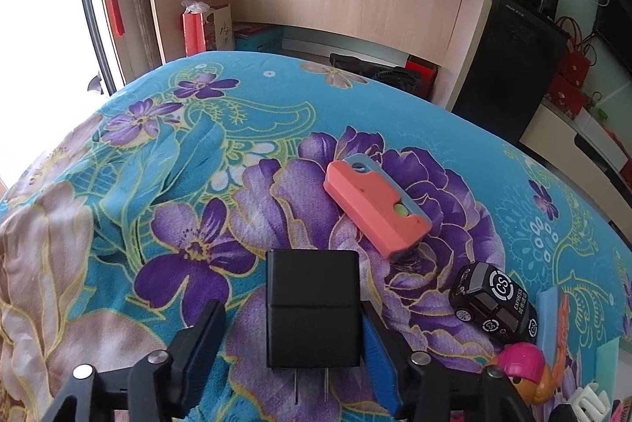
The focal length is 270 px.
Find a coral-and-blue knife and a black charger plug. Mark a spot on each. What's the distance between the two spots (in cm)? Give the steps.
Coral-and-blue knife: pixel (376, 209), depth ~ 14.2 cm
Black charger plug: pixel (312, 315), depth ~ 10.3 cm
Difference in the image plane ~ 6.0 cm
Depth difference = 14.2 - 10.3 = 3.9 cm
Straight-line distance = sqrt(difference in the image plane**2 + depth difference**2) = sqrt(6.0**2 + 3.9**2) = 7.2 cm
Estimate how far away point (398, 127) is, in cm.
21.4
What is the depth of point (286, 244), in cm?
14.6
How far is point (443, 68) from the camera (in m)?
0.849
